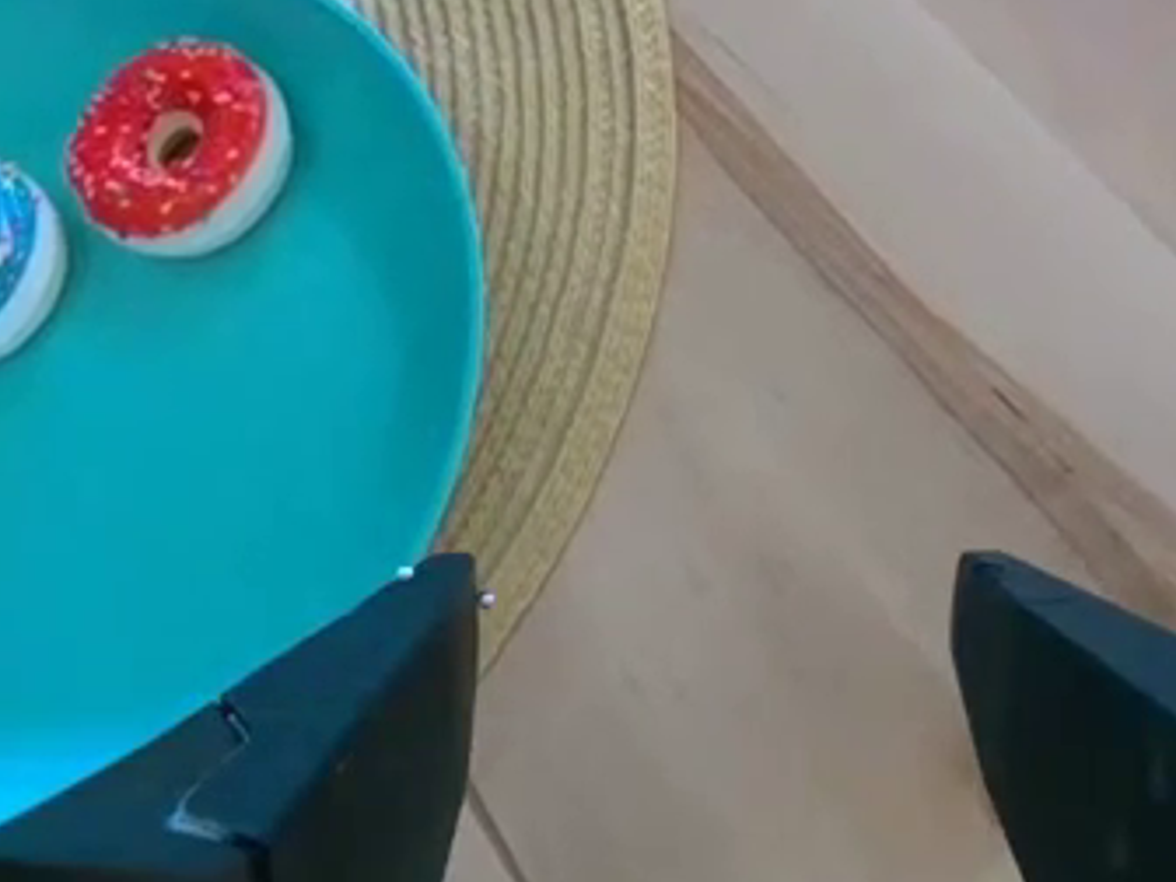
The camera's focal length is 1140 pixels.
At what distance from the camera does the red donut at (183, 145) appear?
about 24.8 cm
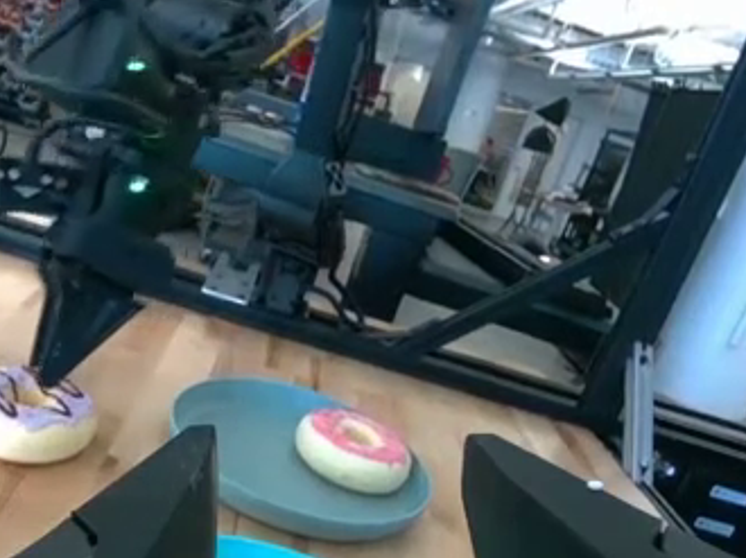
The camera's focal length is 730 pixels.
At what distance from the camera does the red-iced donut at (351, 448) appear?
about 48.7 cm
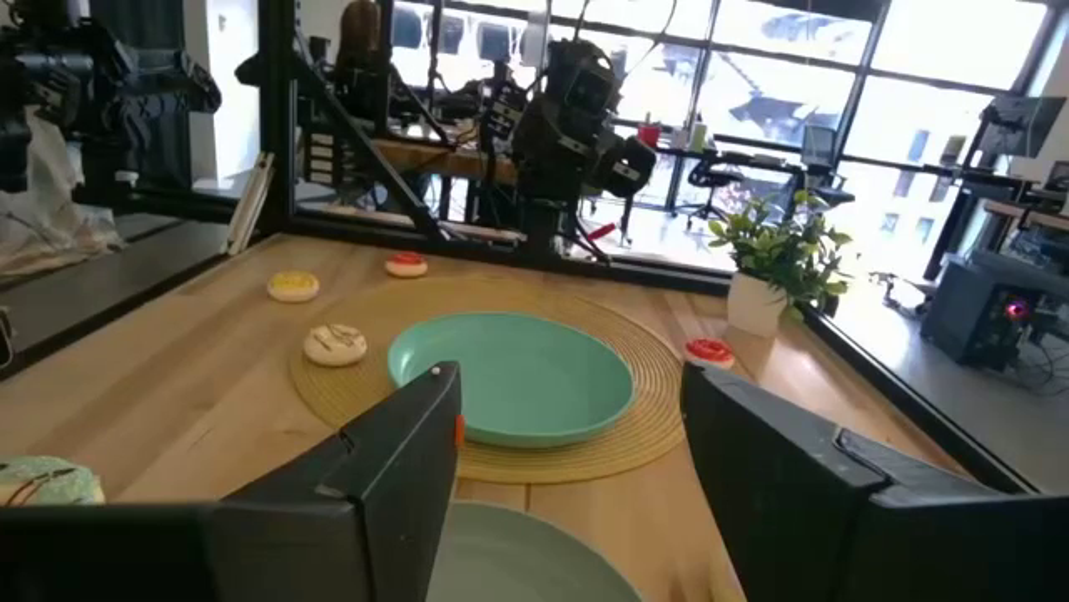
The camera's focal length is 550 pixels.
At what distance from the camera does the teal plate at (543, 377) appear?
about 47.2 cm
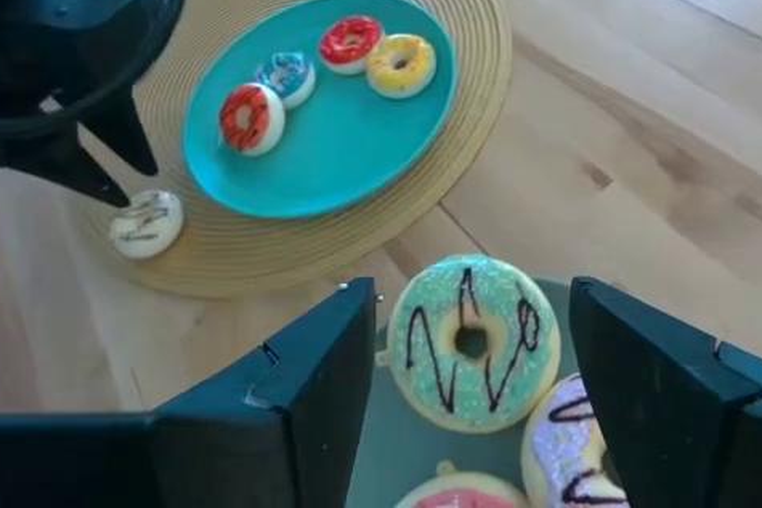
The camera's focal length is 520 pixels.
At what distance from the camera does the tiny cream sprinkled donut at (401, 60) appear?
about 36.6 cm
